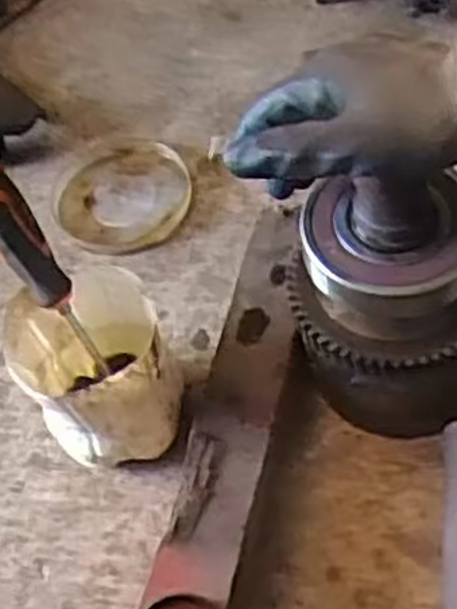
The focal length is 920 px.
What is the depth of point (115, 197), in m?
0.79
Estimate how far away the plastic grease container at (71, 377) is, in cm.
60.7
